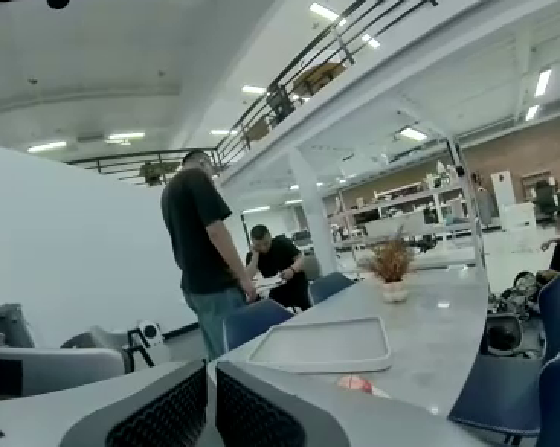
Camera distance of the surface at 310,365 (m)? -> ~0.53 metres
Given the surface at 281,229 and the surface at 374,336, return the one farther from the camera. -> The surface at 281,229
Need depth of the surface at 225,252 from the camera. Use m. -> ~1.03 metres
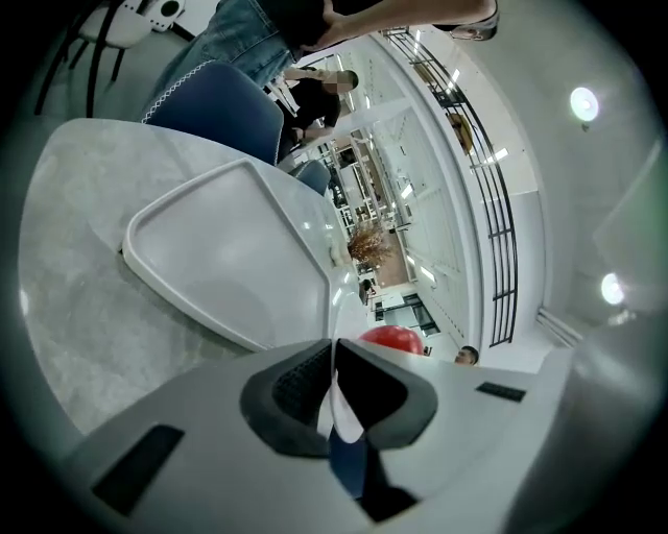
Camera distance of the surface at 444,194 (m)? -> ~2.27 metres
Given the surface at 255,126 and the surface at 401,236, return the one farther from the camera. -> The surface at 401,236
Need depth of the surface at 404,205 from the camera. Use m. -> ~2.42 metres
